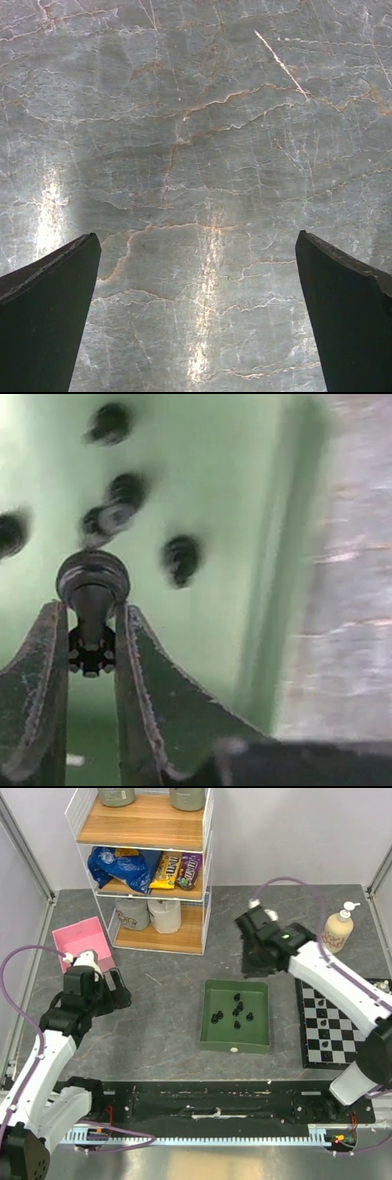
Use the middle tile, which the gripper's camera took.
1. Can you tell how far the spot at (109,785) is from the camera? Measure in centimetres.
Estimated at 31.7cm.
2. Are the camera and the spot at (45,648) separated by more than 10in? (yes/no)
No.
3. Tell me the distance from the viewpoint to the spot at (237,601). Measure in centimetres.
The camera is 32.8cm from the spot at (237,601).
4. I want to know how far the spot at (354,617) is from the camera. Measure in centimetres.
It's 33.3cm away.
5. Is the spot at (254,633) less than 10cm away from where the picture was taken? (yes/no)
No.
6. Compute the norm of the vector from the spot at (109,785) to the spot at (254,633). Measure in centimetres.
10.2cm or so.
